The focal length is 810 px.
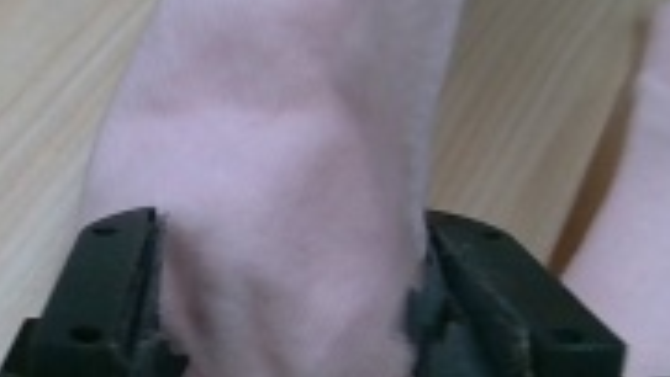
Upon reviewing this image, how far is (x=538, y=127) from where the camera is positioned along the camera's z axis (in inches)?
6.63

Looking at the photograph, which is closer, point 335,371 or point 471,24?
point 335,371

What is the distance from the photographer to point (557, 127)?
0.169 metres

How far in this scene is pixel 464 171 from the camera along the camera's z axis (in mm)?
162

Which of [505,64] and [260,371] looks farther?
[505,64]

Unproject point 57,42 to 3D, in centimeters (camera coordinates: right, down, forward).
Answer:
(-6.1, -3.2, 17.2)

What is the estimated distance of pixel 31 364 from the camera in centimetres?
6.9

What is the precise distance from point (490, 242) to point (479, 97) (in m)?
0.078

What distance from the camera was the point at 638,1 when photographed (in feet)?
0.614

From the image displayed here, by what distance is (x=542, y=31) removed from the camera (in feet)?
0.594

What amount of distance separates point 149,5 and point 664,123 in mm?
108

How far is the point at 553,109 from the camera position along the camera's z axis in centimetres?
17.1

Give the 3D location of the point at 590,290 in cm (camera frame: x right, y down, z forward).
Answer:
(4.3, 1.8, 14.4)

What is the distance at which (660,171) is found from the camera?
0.506 ft

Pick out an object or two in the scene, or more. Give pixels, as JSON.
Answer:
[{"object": "pink sock", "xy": [305, 109]}]

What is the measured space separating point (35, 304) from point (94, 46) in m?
0.061

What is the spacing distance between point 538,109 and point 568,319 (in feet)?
0.319
